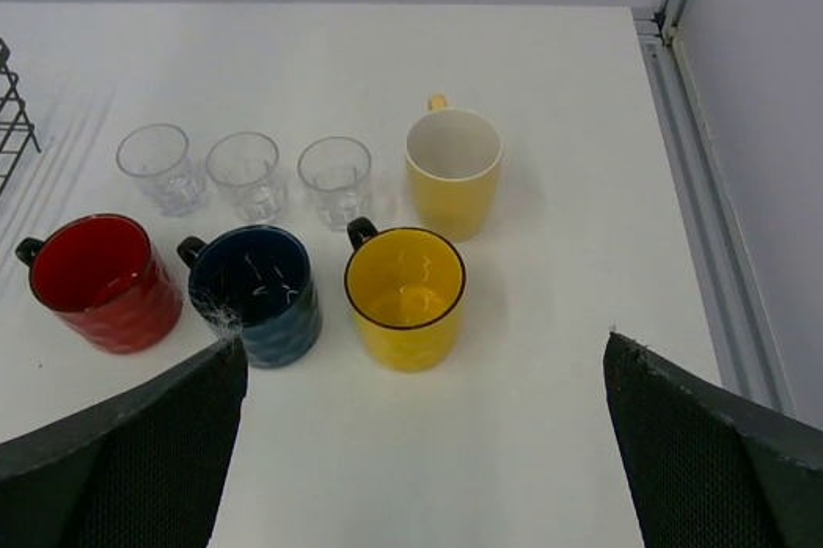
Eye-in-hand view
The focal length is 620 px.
| sideways move to the yellow mug at (406, 275) | left by 16 mm |
| claw tip to the blue mug at (252, 288) distance | 377 mm |
| remaining stroke from the jaw tips to the yellow mug at (406, 275) | 238 mm |
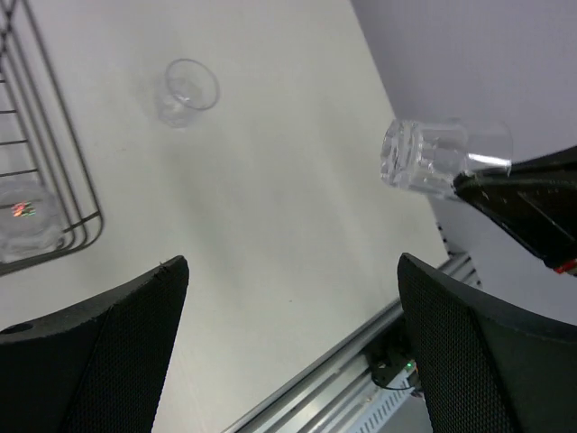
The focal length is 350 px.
| sideways move to the dish rack at (41, 151) | left by 257 mm |
| remaining stroke from the jaw tips to the dish rack at (41, 151) | 201 mm |
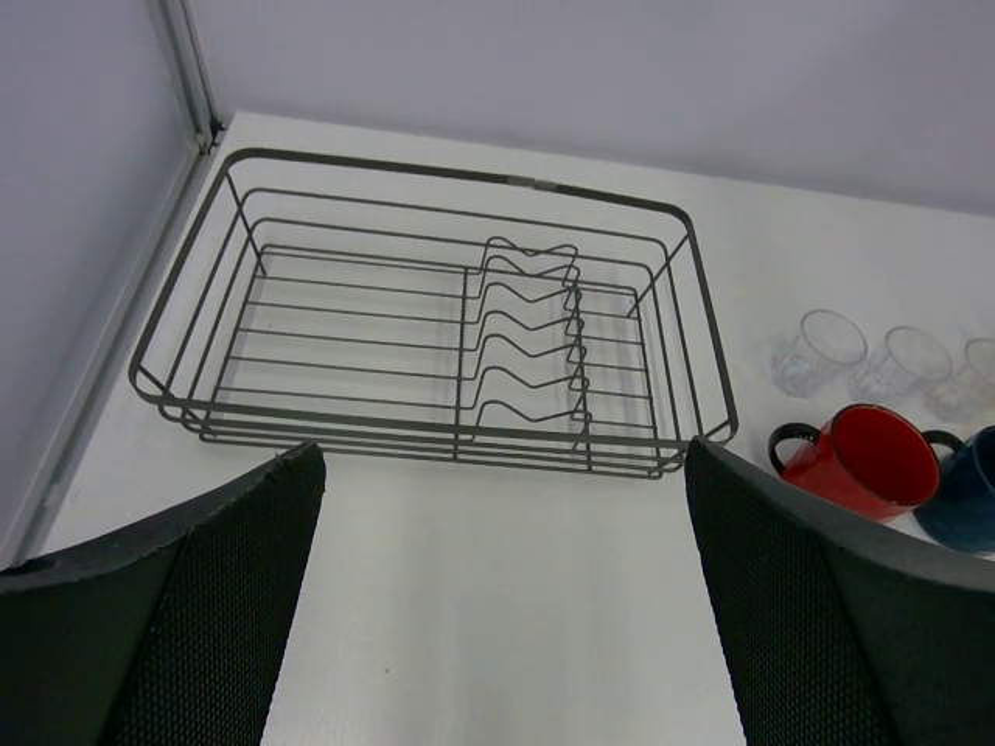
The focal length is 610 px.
| sideways move to the dish rack at (353, 303) | left by 140 mm |
| remaining stroke from the jaw tips to the dish rack at (353, 303) | 332 mm |
